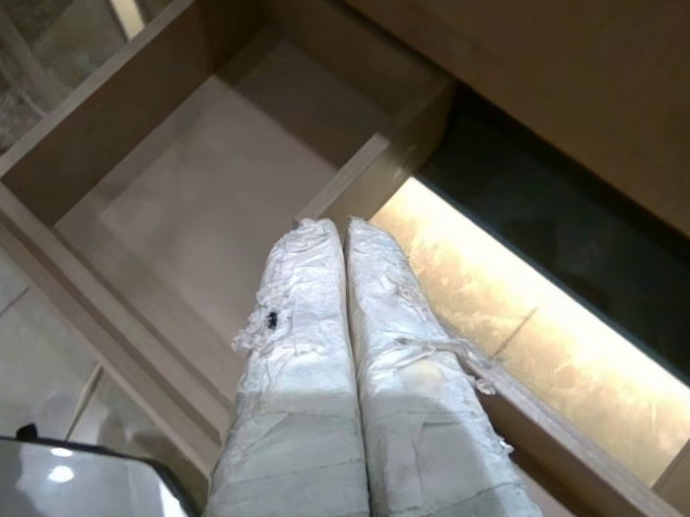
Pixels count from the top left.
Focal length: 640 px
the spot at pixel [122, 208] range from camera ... 0.72 m
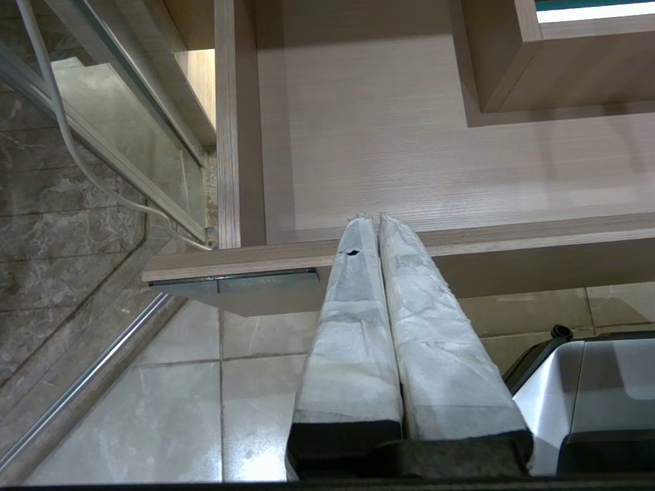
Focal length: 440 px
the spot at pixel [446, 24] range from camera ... 0.52 m
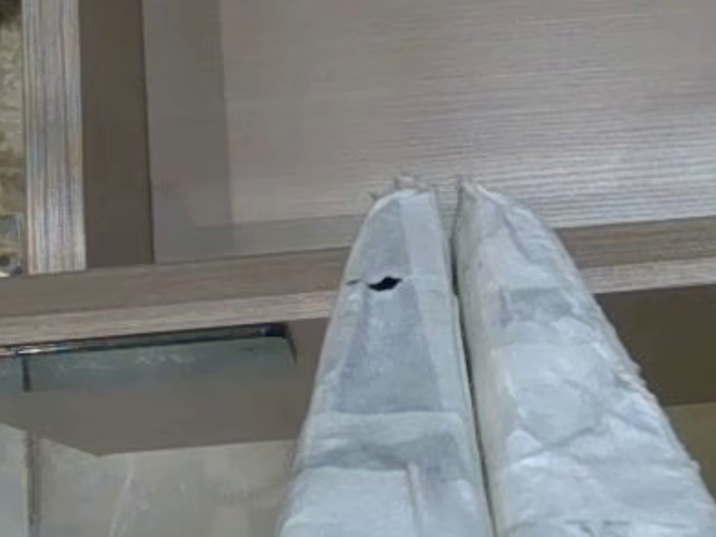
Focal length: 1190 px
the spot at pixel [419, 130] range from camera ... 0.49 m
